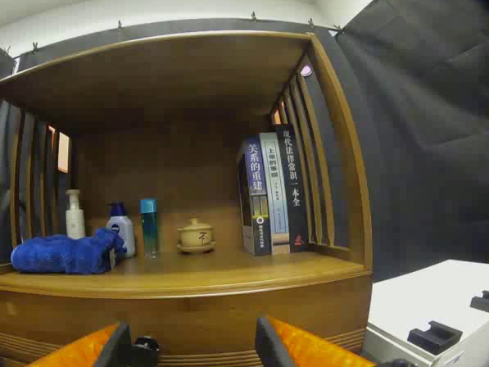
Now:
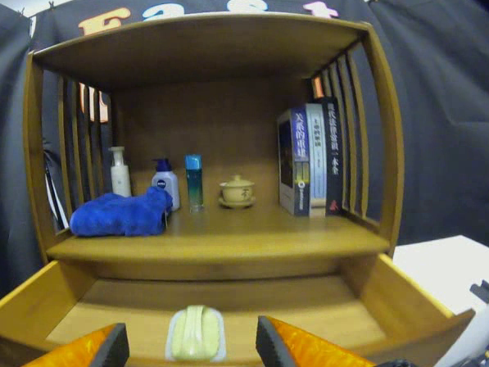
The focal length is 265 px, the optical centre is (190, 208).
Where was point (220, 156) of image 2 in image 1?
[179, 201]
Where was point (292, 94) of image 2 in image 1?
[252, 133]
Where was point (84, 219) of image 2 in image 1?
[24, 253]
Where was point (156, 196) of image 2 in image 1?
[103, 235]
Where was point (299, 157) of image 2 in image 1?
[256, 191]
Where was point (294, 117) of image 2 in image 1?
[248, 149]
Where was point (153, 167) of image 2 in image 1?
[108, 212]
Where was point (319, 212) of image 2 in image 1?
[283, 249]
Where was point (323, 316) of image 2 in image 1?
hidden
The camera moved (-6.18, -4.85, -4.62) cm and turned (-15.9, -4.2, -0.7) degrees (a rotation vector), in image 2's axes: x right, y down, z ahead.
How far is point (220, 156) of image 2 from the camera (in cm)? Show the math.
Same point in image 1: (179, 201)
Lens distortion: too large to triangulate
Depth by eye ≈ 69.5 cm
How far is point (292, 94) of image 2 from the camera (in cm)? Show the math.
Same point in image 1: (252, 133)
Lens distortion: too large to triangulate
Depth by eye ≈ 62.2 cm
